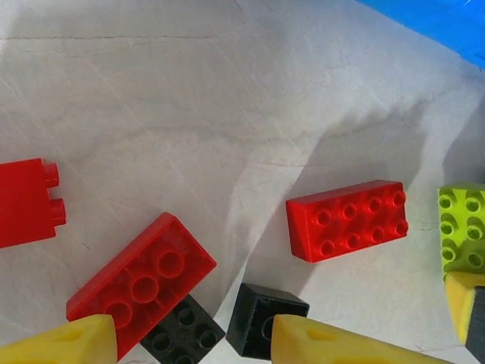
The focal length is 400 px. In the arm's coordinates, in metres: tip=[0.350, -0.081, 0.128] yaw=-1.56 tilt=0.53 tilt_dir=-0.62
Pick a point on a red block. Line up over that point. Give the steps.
Red block: at (160, 266)
Where the gripper would land: (125, 259)
Error right in the image: about 0.016 m
Error up in the image: about -0.004 m
Image right, in the arm's axes = (cos(yaw), sin(yaw)) = (cos(-1.56), sin(-1.56)) = (0.011, -1.000)
Image up, in the arm's axes = (-sin(yaw), cos(yaw)) = (1.000, 0.011)
Move = error right * image right + error up * image up = 0.016 * (0.011, -1.000) + (-0.004) * (1.000, 0.011) = (-0.004, -0.016) m
New position = tip + move = (0.350, -0.081) + (-0.004, -0.016) = (0.346, -0.097) m
Distance to move = sqrt((-0.004)^2 + (-0.016)^2) = 0.016 m
Already lined up (within 0.02 m)? 0.016 < 0.02, so yes
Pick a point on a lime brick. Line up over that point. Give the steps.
Lime brick: at (476, 212)
Where the gripper would land: (125, 259)
Error right in the image: about 0.193 m
Error up in the image: about 0.014 m
Image right, in the arm's axes = (cos(yaw), sin(yaw)) = (cos(-1.56), sin(-1.56)) = (0.011, -1.000)
Image up, in the arm's axes = (-sin(yaw), cos(yaw)) = (1.000, 0.011)
Move = error right * image right + error up * image up = 0.193 * (0.011, -1.000) + 0.014 * (1.000, 0.011) = (0.016, -0.193) m
New position = tip + move = (0.350, -0.081) + (0.016, -0.193) = (0.366, -0.274) m
Distance to move = sqrt(0.016^2 + (-0.193)^2) = 0.194 m
Already lined up (within 0.02 m)? 0.194 >= 0.02, so no
